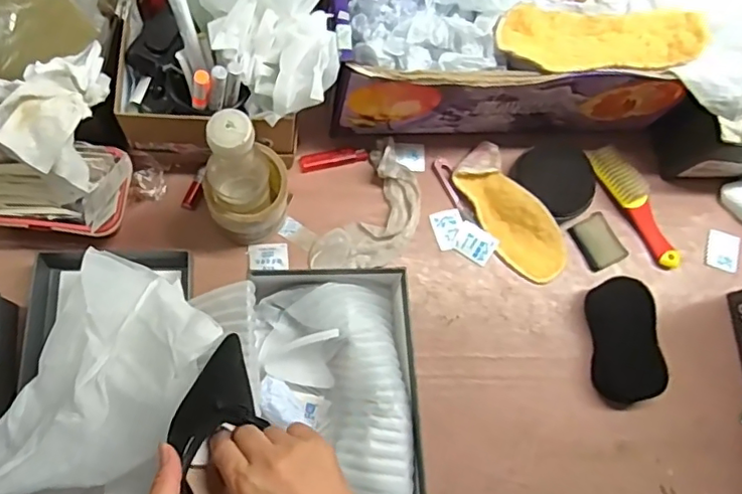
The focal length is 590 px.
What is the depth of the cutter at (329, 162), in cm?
69.6
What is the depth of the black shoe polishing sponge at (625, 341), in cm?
62.9
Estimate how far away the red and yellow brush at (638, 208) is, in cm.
67.3
